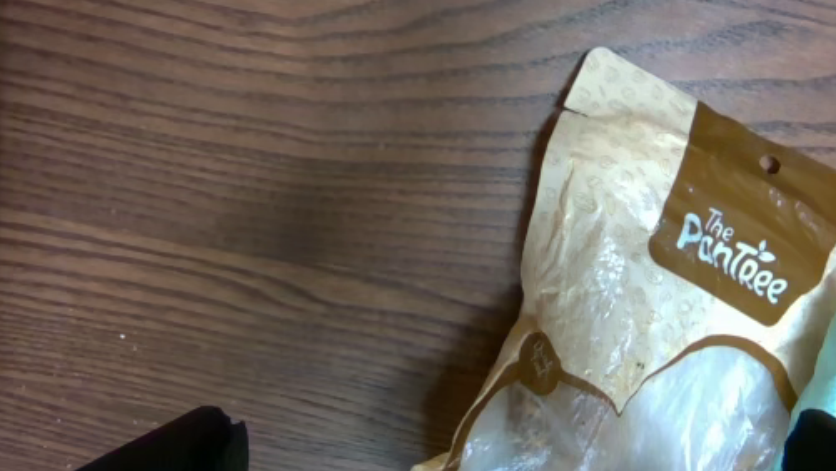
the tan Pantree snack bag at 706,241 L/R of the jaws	Right.
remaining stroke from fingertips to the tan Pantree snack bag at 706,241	9cm.
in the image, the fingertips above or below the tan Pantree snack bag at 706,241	Below.
